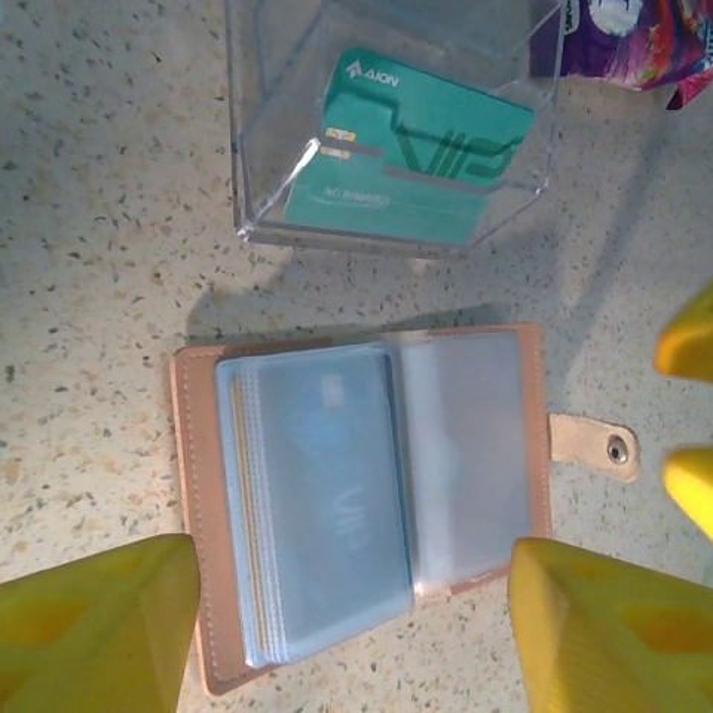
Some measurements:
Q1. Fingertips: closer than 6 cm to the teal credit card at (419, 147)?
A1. No.

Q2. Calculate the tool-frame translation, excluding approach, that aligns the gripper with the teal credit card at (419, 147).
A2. Right by 2.1 cm, up by 4.7 cm.

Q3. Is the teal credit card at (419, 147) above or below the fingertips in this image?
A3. Above.

